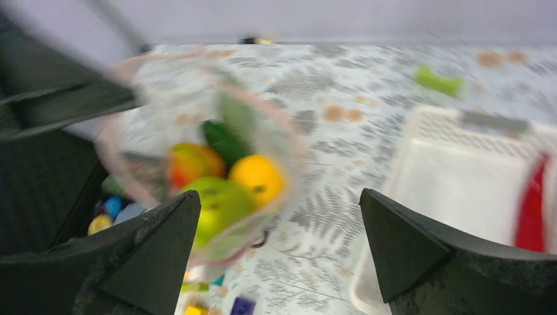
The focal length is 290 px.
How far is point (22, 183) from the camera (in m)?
0.552
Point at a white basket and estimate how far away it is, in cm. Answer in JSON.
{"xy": [461, 168], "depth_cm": 43.7}
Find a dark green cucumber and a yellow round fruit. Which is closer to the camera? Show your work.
Dark green cucumber: at (221, 140), depth ≈ 31.2 cm
Yellow round fruit: at (256, 174), depth ≈ 28.1 cm
Depths: 28.1 < 31.2
Answer: yellow round fruit
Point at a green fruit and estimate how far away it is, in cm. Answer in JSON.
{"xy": [226, 203], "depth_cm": 24.3}
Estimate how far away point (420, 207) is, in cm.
43.2
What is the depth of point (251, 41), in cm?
72.8
